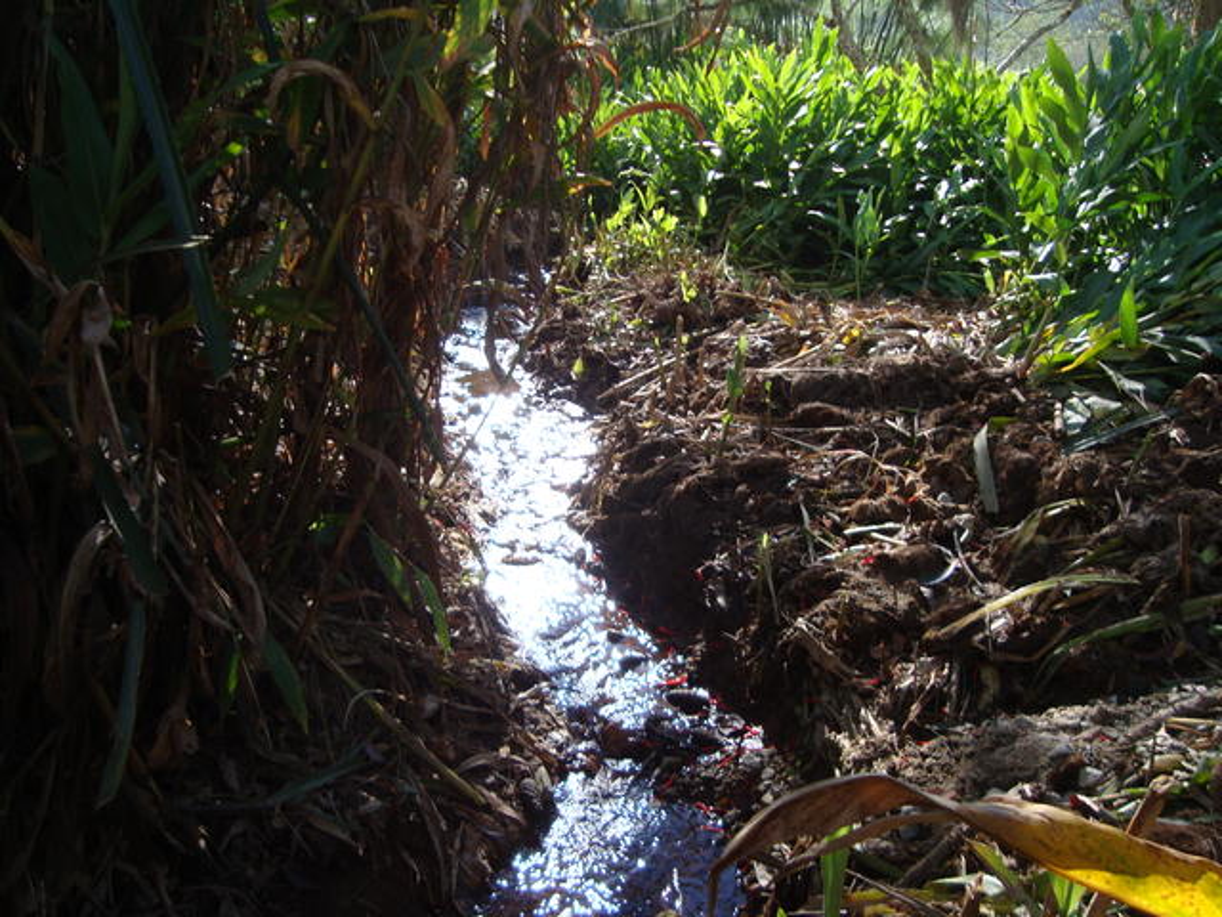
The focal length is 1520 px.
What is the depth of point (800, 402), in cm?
360.5
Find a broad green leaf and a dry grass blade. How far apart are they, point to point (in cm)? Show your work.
Broad green leaf: pixel (83, 140), depth: about 195.1 cm
Dry grass blade: pixel (1030, 593), depth: about 274.1 cm
Offset in the image plane: about 157.6 cm
Depth offset = 274.1 - 195.1 = 79.0 cm
Distance = sqrt(offset in the image plane^2 + depth offset^2) = sqrt(157.6^2 + 79.0^2) = 176.3 cm
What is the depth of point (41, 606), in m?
2.118
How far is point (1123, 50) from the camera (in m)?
3.760
